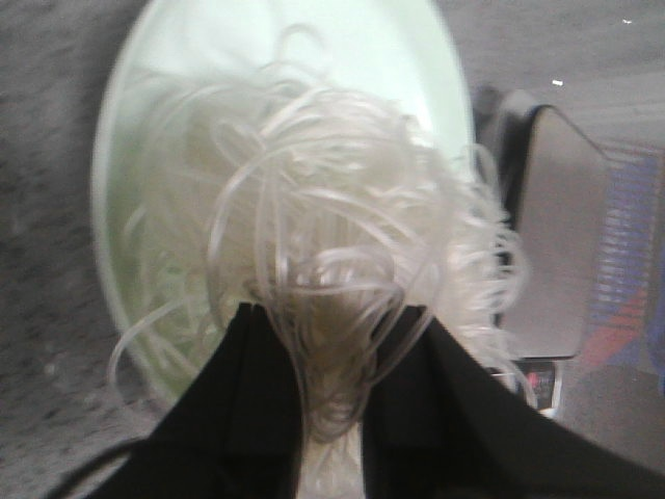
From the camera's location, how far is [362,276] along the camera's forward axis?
0.108 m

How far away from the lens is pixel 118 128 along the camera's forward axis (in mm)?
147

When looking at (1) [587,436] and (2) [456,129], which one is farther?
(1) [587,436]

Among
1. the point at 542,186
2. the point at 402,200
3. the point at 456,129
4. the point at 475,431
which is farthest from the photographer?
the point at 542,186

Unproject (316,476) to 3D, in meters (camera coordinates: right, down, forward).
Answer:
(-0.003, 0.050, 0.103)

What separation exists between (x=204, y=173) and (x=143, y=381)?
7.0 cm

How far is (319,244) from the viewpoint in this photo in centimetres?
11.4

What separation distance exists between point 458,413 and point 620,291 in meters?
0.559

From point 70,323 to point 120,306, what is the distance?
1.5 cm

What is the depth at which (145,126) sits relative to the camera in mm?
150

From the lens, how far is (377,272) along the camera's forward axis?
11.2cm

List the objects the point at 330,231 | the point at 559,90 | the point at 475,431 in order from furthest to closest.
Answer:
1. the point at 559,90
2. the point at 330,231
3. the point at 475,431

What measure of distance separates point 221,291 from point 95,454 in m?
0.073

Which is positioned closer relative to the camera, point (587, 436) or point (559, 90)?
point (559, 90)

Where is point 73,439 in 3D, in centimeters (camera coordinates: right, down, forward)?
(-7.6, 6.2, 15.0)

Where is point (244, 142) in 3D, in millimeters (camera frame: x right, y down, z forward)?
(-26, -24, 149)

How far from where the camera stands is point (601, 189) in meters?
0.364

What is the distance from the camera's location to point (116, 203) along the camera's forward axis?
0.146 m

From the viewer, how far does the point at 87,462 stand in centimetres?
15.3

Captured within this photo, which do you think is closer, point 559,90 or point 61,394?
point 61,394

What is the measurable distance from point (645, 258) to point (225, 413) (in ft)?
2.200

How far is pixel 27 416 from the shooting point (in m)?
0.140
